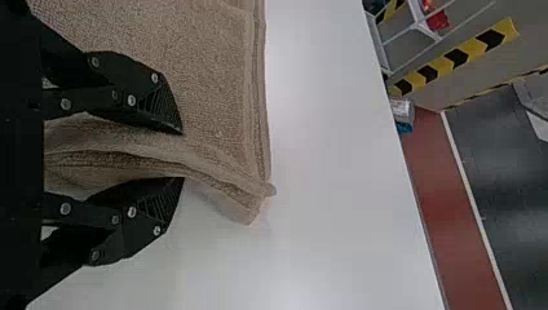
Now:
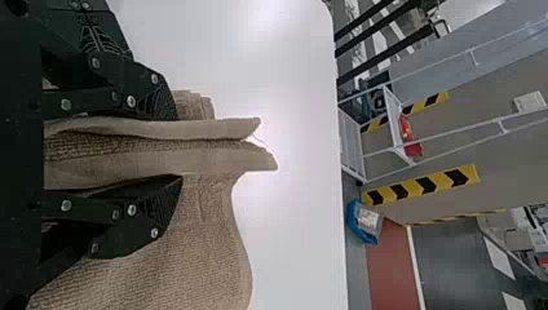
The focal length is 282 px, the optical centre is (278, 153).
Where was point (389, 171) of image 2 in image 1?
[414, 54]
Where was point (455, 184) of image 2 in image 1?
[489, 47]
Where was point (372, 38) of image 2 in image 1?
out of view
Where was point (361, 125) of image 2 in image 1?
[376, 16]
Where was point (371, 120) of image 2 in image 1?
[386, 6]
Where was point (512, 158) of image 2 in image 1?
out of view
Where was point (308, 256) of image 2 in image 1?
[346, 69]
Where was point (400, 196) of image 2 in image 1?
[429, 79]
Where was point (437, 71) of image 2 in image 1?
out of view
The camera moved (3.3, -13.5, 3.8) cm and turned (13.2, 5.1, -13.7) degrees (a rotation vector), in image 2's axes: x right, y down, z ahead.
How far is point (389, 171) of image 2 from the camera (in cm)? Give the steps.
In image 1: (414, 54)
Lens distortion: small
Corrected for the turn = (414, 54) rotated by (-13.2, -5.1, 13.7) degrees = (390, 153)
Parallax in y = 153 - 171 = -18 px
Pixels from centre = 153 - 153 = 0 px
Depth = (focal length · move down - pixels from centre · move ahead) / parallax = (282 · (-13.5) - 0 · 3.8) / (-18) = (-3807 - 0) / (-18) = -3807 / (-18) = 211.5 cm
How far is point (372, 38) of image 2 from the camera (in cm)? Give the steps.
In image 1: out of view, so can't triangulate
Depth by eye ≈ 402.9 cm
